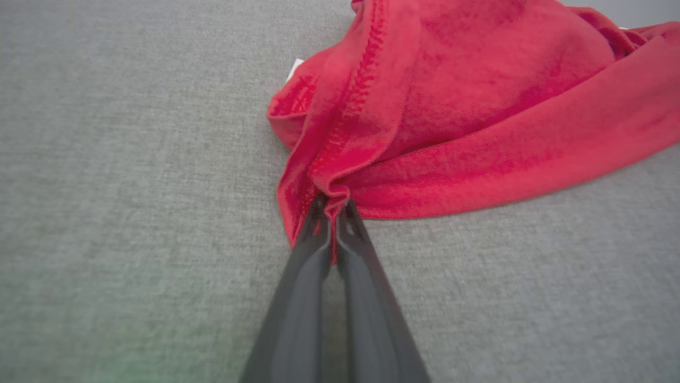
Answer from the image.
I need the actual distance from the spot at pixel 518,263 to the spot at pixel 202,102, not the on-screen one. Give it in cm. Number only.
13.5

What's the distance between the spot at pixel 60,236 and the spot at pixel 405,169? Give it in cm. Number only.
11.3

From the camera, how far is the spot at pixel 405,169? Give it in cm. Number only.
9.7

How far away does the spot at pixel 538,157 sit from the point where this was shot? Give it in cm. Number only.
10.7

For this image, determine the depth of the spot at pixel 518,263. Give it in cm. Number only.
8.9

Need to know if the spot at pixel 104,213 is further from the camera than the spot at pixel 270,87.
no

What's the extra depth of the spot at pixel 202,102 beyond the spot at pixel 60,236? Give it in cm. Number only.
3.3

